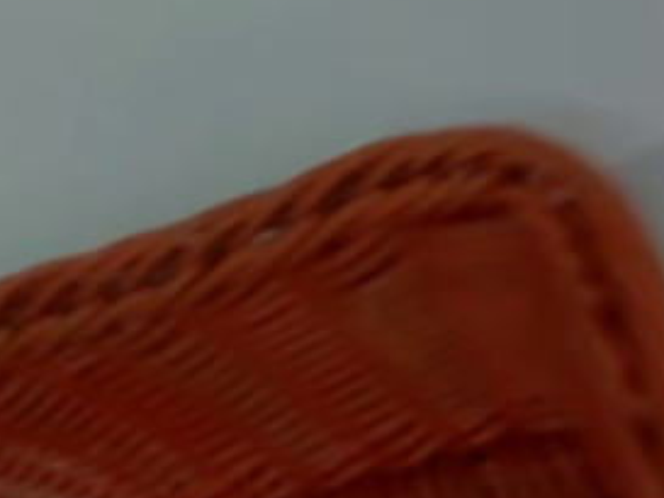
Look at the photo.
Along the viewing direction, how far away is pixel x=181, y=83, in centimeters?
About 41.2 cm
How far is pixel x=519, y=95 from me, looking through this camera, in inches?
About 13.9 in
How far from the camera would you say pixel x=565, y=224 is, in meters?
About 0.249 m
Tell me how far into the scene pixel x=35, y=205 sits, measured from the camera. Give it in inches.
About 16.8 in
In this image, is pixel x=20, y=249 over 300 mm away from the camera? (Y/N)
Y
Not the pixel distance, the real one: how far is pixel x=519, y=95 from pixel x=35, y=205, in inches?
About 6.0 in
